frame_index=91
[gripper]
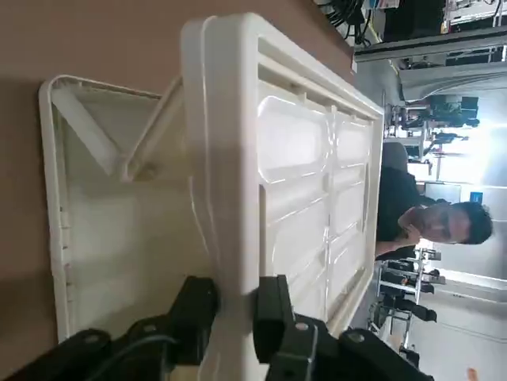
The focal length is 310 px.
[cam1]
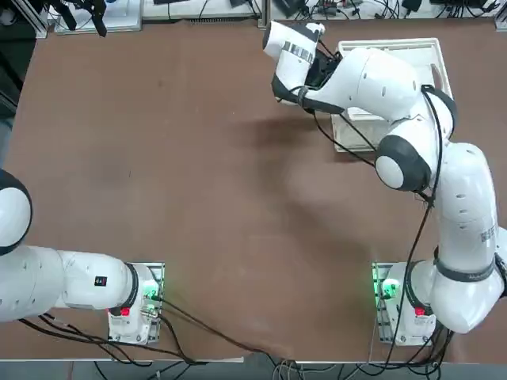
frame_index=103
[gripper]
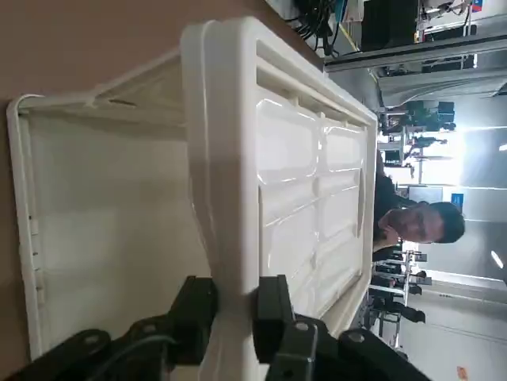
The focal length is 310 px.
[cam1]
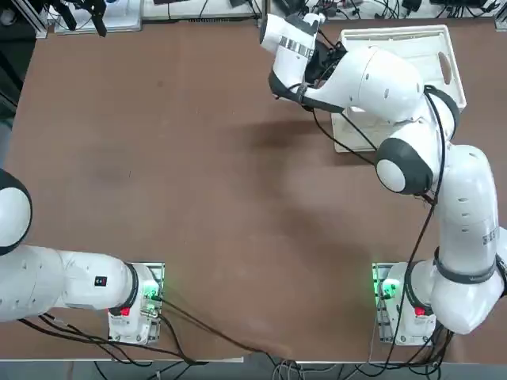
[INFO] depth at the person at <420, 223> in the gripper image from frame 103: 1232 millimeters
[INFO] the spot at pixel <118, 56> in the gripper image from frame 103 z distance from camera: 337 millimeters
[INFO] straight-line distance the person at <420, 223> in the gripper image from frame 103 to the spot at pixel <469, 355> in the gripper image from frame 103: 6036 millimeters
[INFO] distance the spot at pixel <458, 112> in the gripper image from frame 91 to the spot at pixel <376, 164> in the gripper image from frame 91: 6790 millimeters
